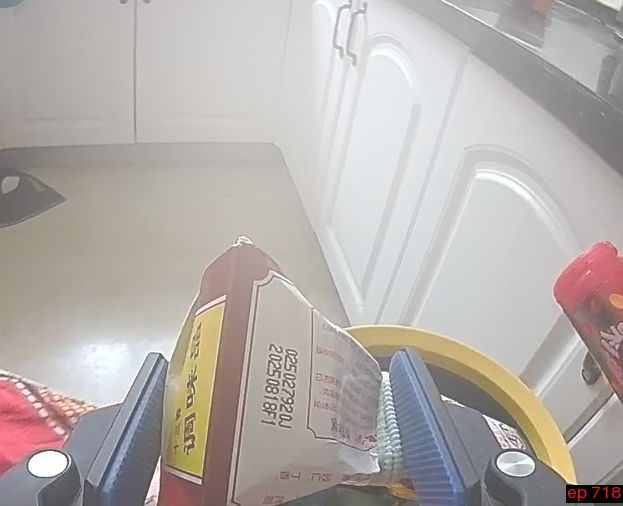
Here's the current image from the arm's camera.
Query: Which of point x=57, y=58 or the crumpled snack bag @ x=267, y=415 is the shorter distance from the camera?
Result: the crumpled snack bag @ x=267, y=415
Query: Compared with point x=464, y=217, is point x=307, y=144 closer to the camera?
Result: no
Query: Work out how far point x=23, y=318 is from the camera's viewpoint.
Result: 99.7cm
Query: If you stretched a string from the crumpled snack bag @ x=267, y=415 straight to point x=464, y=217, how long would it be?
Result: 56.8cm
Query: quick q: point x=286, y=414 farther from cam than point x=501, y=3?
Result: no
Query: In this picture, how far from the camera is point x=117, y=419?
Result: 8.7cm
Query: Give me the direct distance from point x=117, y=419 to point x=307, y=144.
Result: 119.5cm
